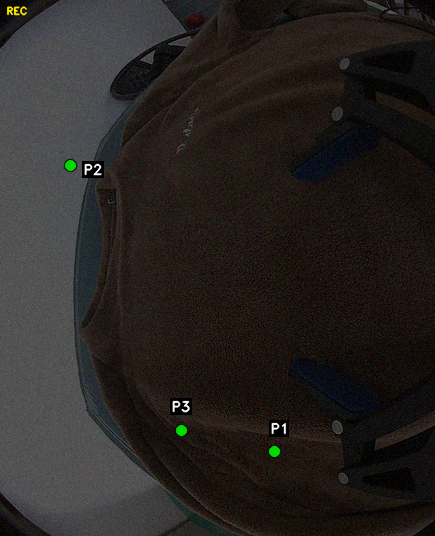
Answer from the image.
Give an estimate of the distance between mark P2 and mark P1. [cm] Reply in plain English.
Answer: I'd say 75.0cm.
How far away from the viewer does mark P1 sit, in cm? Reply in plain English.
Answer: Close to 9.8cm.
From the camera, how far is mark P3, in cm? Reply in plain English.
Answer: Close to 15.0cm.
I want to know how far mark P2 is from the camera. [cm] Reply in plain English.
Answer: 48.2cm, roughly.
